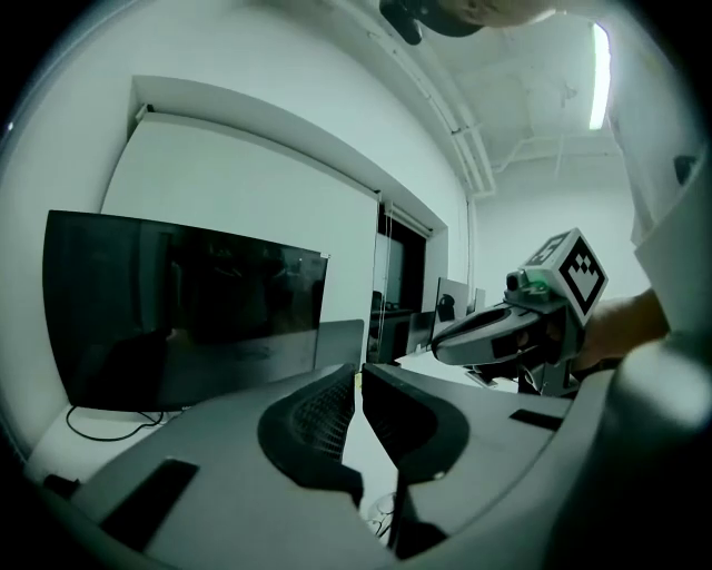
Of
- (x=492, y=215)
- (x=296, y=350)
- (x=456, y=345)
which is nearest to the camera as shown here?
(x=456, y=345)

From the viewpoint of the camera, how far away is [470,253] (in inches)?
95.70

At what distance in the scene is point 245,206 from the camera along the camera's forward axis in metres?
0.559

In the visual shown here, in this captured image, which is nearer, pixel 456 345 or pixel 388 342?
pixel 456 345

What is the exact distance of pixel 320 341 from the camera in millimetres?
542

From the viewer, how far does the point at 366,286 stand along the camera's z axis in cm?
103.5

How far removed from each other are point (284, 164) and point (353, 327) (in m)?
0.801

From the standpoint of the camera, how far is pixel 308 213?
2.466 ft

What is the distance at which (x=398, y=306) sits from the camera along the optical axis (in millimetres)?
1701

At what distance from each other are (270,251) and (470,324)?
36.5cm

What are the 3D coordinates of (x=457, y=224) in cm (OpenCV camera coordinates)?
(133.4, -79.9, 196.4)

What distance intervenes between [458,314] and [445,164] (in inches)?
78.30

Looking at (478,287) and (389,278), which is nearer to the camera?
(389,278)

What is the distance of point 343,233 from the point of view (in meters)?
0.896

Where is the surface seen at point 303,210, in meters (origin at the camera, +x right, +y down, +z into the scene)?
(-0.253, -0.346, 0.732)

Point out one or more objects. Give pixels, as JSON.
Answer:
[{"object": "glasses", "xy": [381, 518]}]

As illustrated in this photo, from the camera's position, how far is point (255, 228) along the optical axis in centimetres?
59.5

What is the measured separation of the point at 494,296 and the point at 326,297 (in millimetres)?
2778
